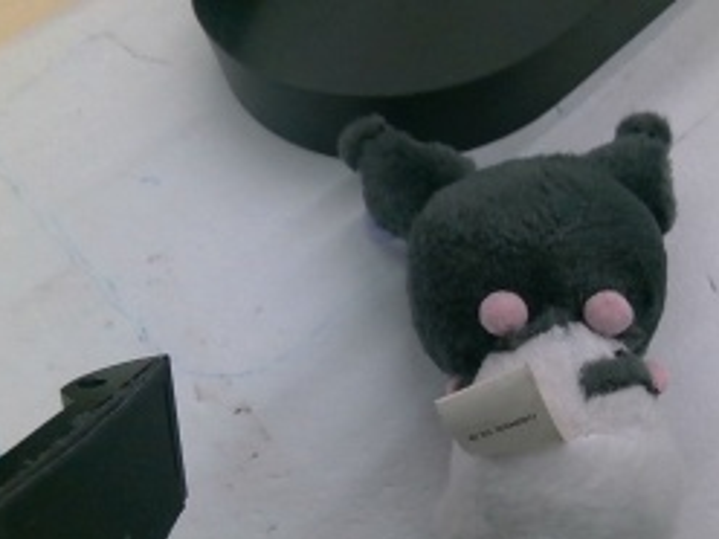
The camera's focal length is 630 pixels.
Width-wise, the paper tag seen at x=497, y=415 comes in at 0.6 inches.
